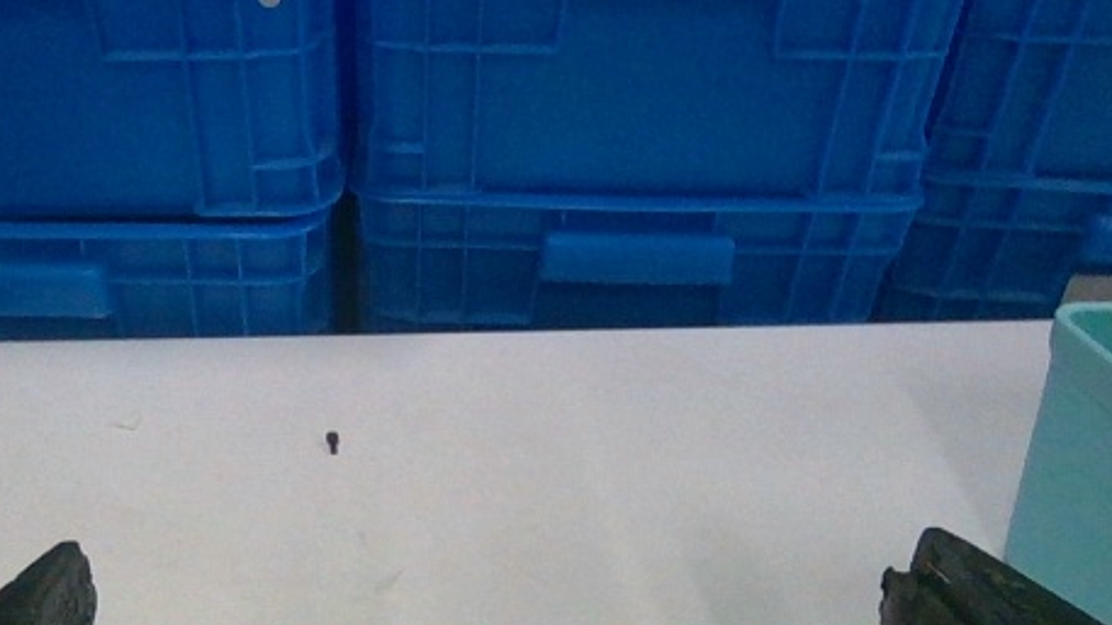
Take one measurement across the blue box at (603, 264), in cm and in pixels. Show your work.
Real size ≈ 29.0 cm
Endpoints: (363, 262), (883, 267)
Size in pixels = √((883 − 363)² + (267 − 262)²) = 520 px
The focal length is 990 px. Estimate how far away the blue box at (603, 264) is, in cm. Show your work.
Depth = focal length × real size / size in pixels = 990 × 29.0 / 520 = 55.2 cm
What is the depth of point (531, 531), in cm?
38.5
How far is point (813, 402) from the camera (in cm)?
45.6
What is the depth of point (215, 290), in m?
0.501
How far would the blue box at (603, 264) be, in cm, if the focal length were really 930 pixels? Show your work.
Depth = focal length × real size / size in pixels = 930 × 29.0 / 520 = 51.9 cm
